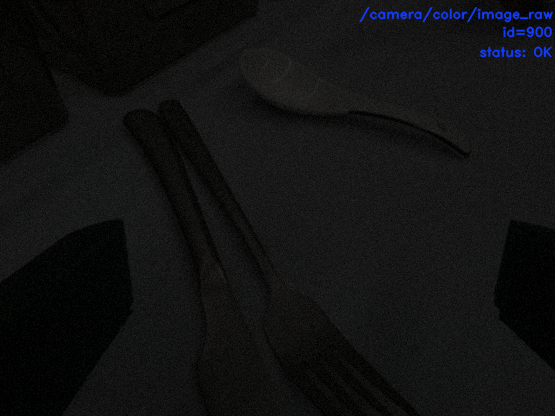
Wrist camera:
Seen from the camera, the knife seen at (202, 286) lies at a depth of 13.9 cm.
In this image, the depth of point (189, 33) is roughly 23.6 cm.
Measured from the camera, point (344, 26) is 29.1 cm away.
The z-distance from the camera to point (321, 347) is 12.9 cm.
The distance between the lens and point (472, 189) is 18.6 cm.
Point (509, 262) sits 8.1 cm from the camera.
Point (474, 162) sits 19.9 cm from the camera.
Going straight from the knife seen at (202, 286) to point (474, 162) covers 15.6 cm.
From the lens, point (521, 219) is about 17.6 cm away.
